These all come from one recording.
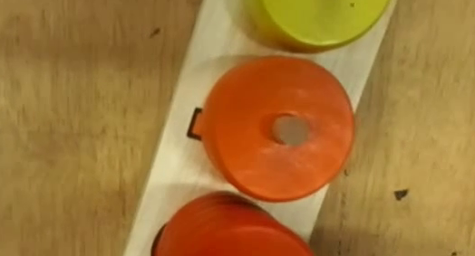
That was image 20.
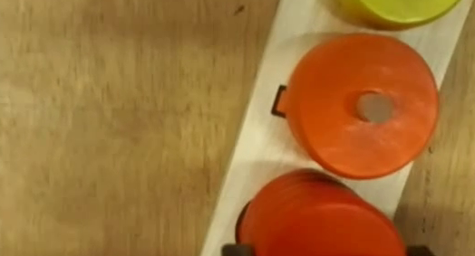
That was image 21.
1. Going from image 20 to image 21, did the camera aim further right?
no
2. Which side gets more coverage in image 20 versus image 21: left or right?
right
